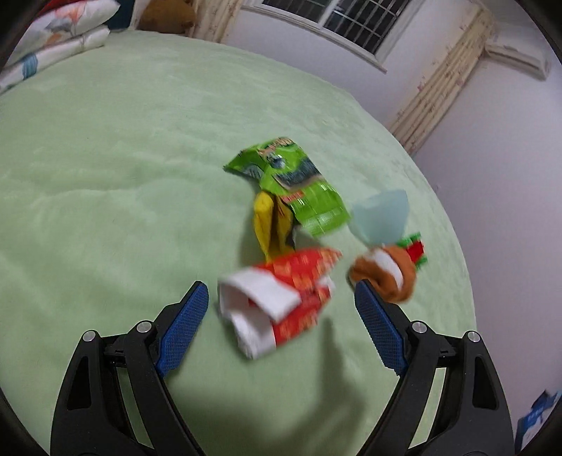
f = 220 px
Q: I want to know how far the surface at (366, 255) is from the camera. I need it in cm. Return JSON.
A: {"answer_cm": 16.7}
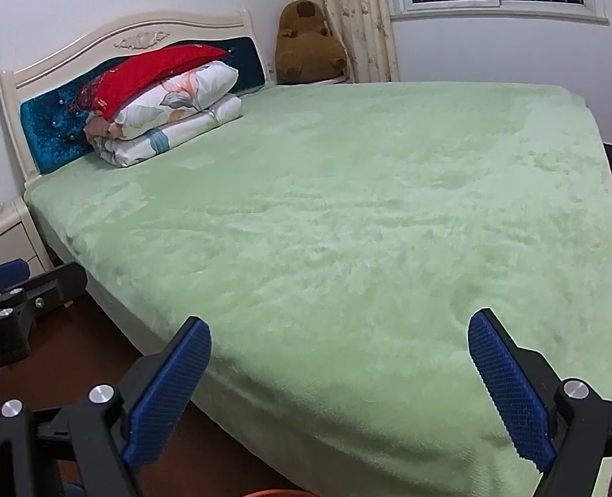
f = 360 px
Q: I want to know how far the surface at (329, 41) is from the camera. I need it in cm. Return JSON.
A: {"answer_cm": 234.7}
